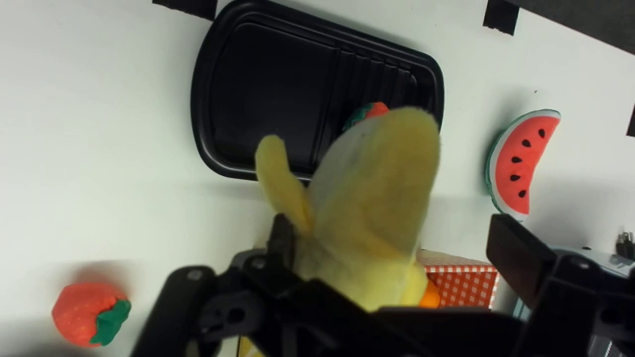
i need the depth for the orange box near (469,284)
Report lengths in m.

0.408 meters

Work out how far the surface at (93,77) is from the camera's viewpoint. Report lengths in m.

0.292 meters

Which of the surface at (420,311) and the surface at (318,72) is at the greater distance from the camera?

the surface at (318,72)

